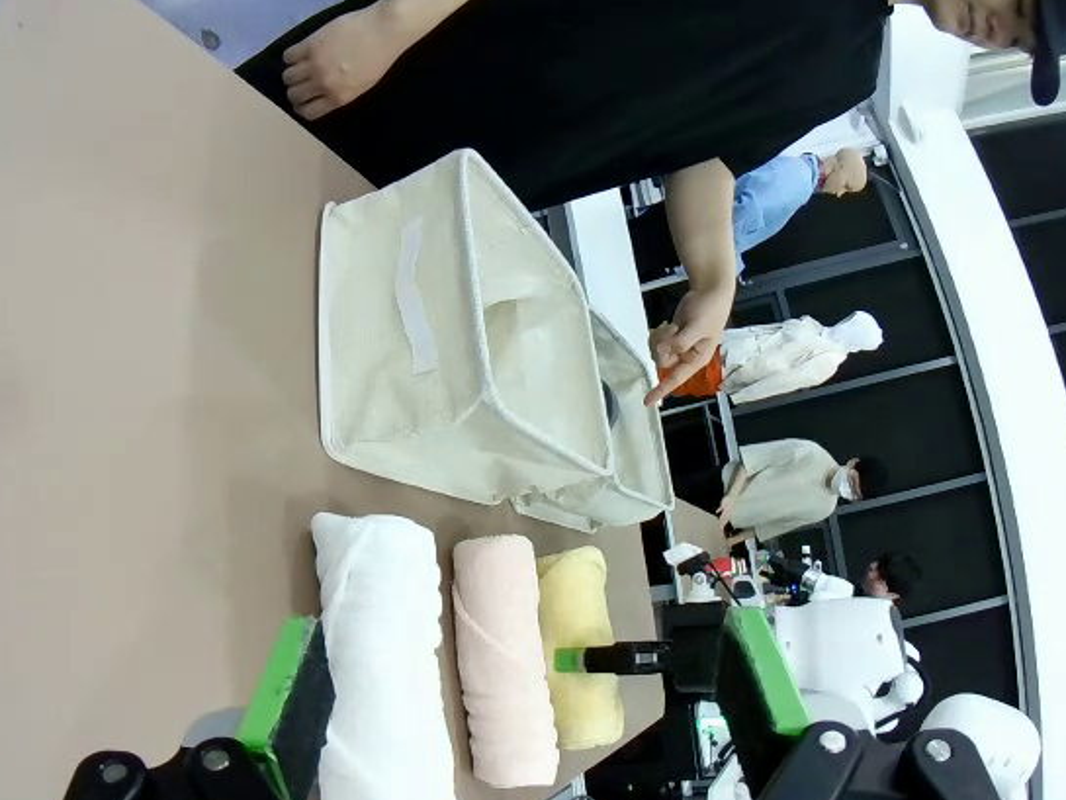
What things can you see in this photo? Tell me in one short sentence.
I can see rolled towels, cream fabric bins, a tan table, green-tipped grippers and several people.
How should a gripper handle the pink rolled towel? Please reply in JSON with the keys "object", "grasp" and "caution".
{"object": "pink rolled towel", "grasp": "close gently across the middle of the roll", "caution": "keep it level and avoid pulling the loose edge so it does not unroll"}
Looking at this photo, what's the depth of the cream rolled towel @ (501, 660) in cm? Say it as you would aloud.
fifty-five centimetres
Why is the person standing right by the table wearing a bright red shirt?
The person standing by the table is actually wearing a black shirt, not a red one.
